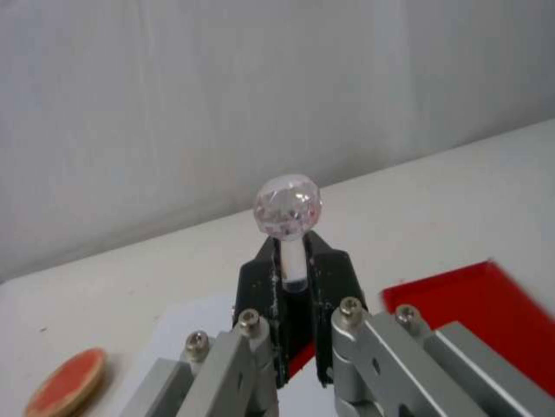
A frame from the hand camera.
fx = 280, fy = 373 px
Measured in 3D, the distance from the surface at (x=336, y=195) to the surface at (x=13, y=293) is 24 inches.
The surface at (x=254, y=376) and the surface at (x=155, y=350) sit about 10 inches from each other.
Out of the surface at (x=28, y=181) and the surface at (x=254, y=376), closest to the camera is the surface at (x=254, y=376).
